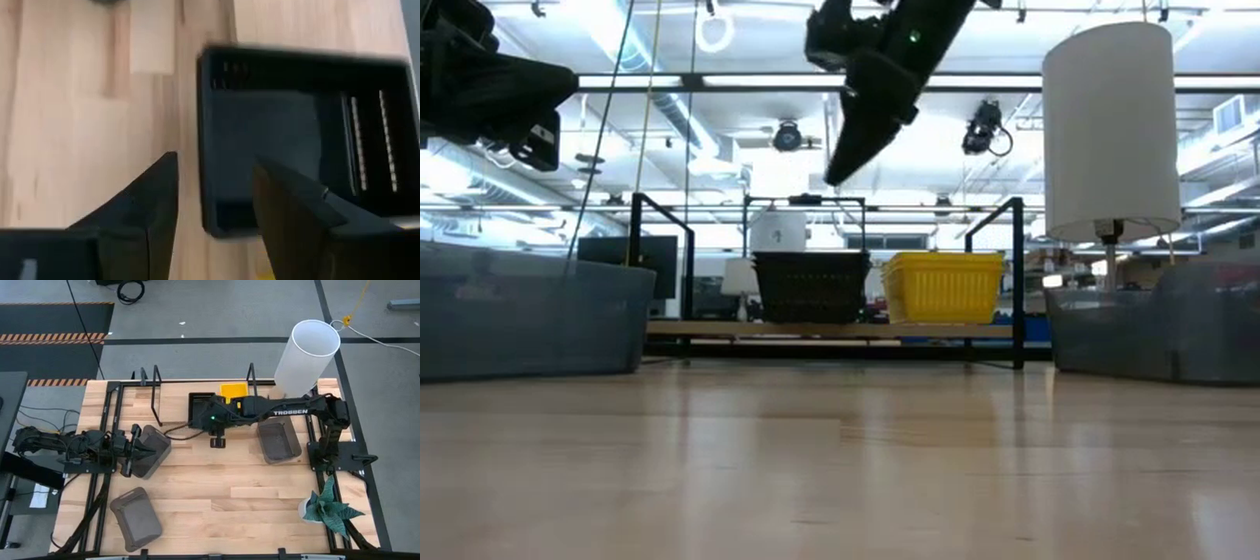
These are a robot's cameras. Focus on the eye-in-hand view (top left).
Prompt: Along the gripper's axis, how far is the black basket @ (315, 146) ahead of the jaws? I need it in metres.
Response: 0.17 m

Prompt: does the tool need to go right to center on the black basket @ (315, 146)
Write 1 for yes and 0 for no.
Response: 1

